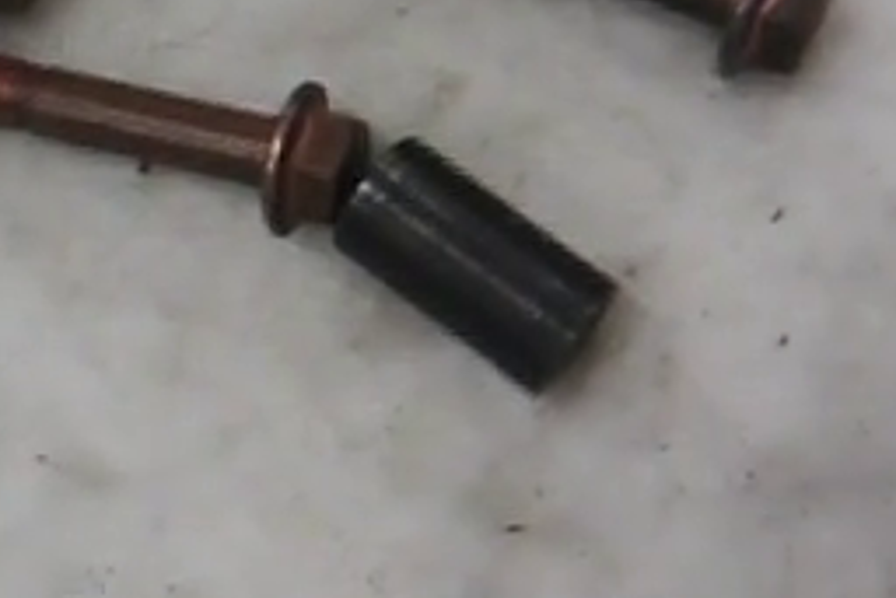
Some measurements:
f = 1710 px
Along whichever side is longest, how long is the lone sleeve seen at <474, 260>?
3.6 centimetres.
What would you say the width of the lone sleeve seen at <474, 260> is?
1.8 centimetres.
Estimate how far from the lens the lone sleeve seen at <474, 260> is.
21.6 centimetres.
